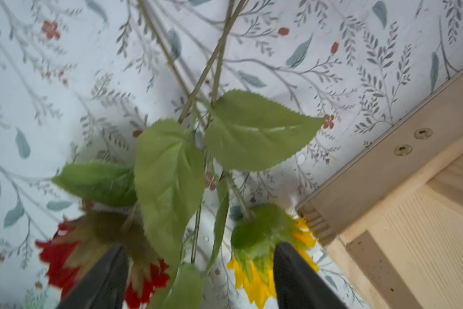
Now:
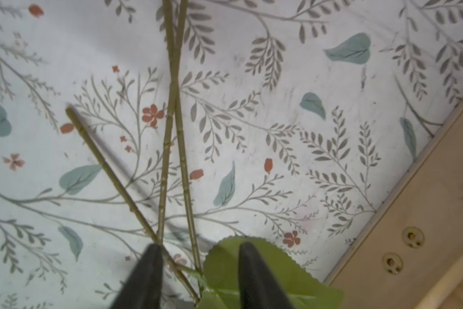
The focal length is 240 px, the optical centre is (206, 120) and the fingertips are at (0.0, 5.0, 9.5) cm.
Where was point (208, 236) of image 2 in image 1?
[270, 90]
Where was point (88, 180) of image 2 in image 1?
out of view
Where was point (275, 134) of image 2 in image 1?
[348, 24]
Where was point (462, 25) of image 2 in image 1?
out of view
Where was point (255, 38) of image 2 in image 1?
out of view
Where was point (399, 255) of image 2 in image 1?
[409, 145]
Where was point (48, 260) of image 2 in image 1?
[149, 55]
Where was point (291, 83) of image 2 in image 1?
out of view
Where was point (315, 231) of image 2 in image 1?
[346, 122]
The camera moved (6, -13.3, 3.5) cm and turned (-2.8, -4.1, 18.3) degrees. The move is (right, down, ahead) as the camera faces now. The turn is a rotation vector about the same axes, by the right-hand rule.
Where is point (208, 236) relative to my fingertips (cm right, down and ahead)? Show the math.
Same point in image 1: (270, 90)
Lens distortion: small
Without the rotation = (270, 90) rotated by (2.8, 4.1, -18.3) degrees = (274, 55)
Parallax in y = 55 - 236 = -181 px
Pixels from centre = 55 - 120 = -65 px
Depth = (focal length * move down - pixels from centre * move ahead) / parallax = (240 * (-13.3) - (-65) * 3.5) / (-181) = (-3192 - (-227.5)) / (-181) = -2964.5 / (-181) = 16.4 cm
Right of the camera ~ 0.1 cm
Down from the camera ~ 7.5 cm
From the fingertips = (right, down, depth) - fingertips = (0.1, 7.5, 16.4) - (0.0, 5.0, 9.5) = (0.1, 2.5, 6.9) cm
Between the fingers? no
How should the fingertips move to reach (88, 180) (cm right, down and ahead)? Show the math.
Same point in image 1: out of view, so can't triangulate
Depth ~ 15.2 cm
Right of the camera ~ -7.4 cm
Down from the camera ~ 3.6 cm
From the fingertips = (right, down, depth) - fingertips = (-7.4, 3.6, 15.2) - (0.0, 5.0, 9.5) = (-7.4, -1.4, 5.7) cm
Between the fingers? no
